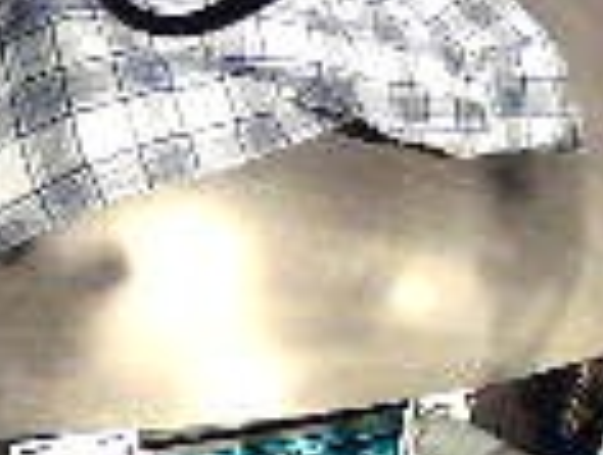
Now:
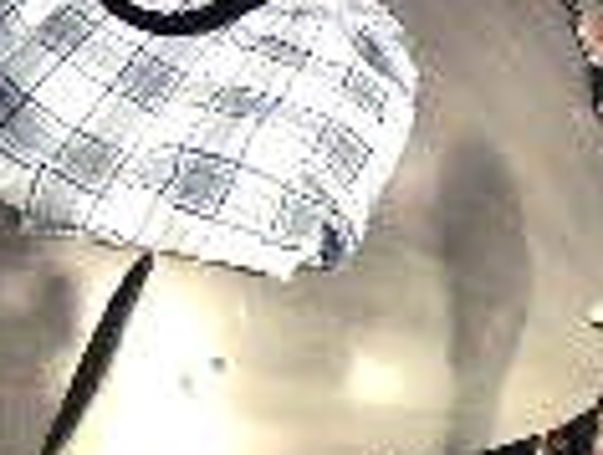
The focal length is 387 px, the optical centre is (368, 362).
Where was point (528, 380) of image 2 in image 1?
[575, 307]
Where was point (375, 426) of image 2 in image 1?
[415, 353]
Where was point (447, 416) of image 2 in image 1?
[488, 342]
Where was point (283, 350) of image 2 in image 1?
[321, 276]
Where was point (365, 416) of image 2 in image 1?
[405, 343]
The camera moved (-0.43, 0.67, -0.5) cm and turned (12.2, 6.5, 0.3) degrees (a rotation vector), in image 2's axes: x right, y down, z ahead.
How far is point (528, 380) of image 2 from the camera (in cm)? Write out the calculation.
Match in image 1: (575, 307)
Lens distortion: too large to triangulate
Depth ≈ 58.8 cm
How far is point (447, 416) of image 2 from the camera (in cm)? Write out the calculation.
Match in image 1: (488, 342)
Lens distortion: small
Without the rotation = (488, 342) rotated by (-12.2, -6.5, -0.3) degrees = (442, 424)
Disparity in y = 424 − 416 = 8 px, too small to triangulate
Depth ≈ 46.1 cm
